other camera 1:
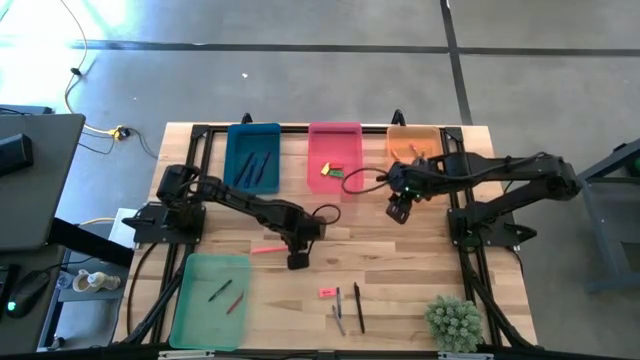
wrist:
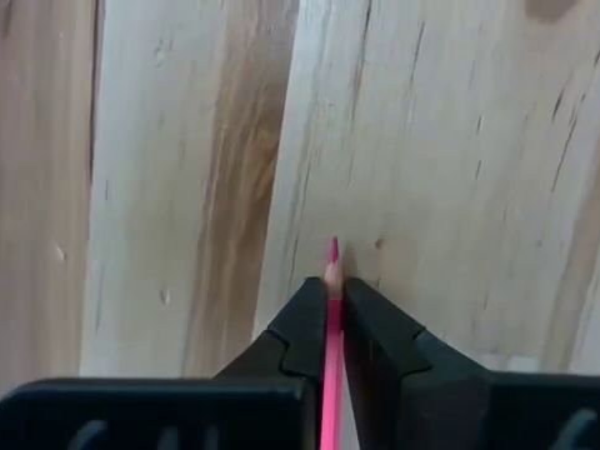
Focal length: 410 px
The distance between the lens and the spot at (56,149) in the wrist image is 3.5 inches.
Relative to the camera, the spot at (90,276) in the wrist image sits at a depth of 3.7 inches.
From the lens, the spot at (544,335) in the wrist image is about 4.4 inches away.
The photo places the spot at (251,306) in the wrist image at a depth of 3.9 inches.
